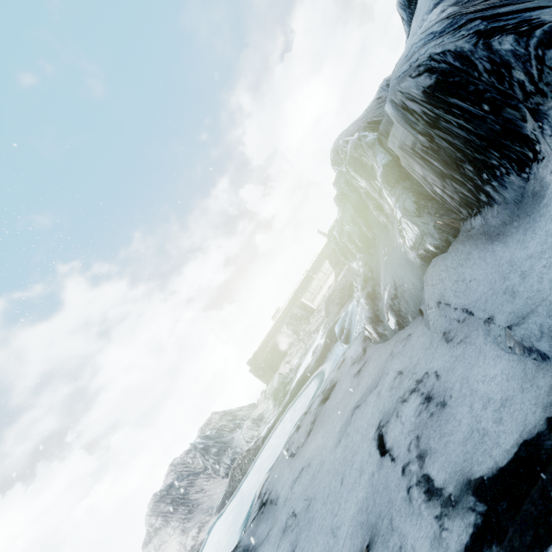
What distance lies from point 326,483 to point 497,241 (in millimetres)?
6032

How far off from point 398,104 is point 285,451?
11835 millimetres

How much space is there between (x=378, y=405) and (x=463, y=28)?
6633mm

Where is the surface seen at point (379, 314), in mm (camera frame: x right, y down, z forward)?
(3101, 1145, 8234)

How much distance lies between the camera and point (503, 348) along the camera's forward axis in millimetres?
3582

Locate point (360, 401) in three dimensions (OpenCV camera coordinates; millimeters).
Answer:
(2224, 3286, 7227)

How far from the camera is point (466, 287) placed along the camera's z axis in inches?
196

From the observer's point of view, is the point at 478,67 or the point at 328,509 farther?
the point at 328,509

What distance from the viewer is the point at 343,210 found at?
388 inches

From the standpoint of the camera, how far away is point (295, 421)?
1543cm

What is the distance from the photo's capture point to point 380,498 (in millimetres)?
3945

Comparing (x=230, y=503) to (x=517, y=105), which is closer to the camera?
(x=517, y=105)

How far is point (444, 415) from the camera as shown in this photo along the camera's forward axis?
377cm

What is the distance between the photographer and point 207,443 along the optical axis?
30875 mm

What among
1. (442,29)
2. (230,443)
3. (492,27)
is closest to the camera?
(492,27)

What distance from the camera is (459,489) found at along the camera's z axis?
110 inches

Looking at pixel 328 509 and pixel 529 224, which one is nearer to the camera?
pixel 529 224

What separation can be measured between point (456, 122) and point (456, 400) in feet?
13.4

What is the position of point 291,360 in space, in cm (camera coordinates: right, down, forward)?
(212, 1119, 3672)

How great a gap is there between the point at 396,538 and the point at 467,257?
4.50 metres

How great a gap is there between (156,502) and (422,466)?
102 feet

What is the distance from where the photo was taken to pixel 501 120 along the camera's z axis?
12.6ft

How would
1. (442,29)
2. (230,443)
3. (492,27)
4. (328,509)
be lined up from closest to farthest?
(492,27), (442,29), (328,509), (230,443)
